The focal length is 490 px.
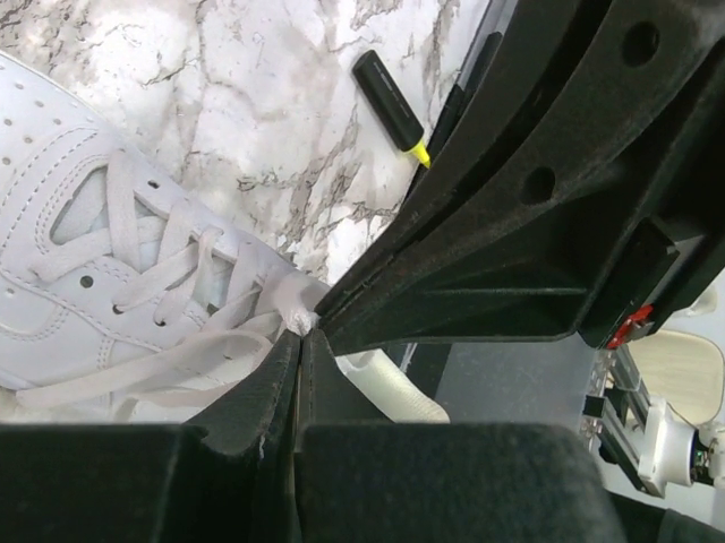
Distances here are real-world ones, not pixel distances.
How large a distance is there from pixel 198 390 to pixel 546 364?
0.543 metres

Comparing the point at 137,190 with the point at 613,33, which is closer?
the point at 613,33

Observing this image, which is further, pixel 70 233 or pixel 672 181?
pixel 70 233

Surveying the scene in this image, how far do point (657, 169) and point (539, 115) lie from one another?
0.028 meters

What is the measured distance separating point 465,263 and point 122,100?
0.181 m

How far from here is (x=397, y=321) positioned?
0.499 feet

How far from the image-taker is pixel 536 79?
0.379ft

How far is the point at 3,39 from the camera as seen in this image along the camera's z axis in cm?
18.6

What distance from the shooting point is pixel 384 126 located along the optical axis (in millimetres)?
369

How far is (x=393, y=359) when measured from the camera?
0.384 meters

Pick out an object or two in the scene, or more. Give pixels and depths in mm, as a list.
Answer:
- marker (390,96): 355 mm

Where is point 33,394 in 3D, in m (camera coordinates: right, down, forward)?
(-0.120, 0.045, 0.168)

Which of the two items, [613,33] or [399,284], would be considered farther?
[399,284]

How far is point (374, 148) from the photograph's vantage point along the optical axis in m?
0.362

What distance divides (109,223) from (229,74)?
0.148 metres

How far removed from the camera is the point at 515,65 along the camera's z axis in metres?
0.121

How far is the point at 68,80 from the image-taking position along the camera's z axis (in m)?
0.204

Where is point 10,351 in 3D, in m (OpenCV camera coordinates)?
(-0.118, 0.027, 0.155)
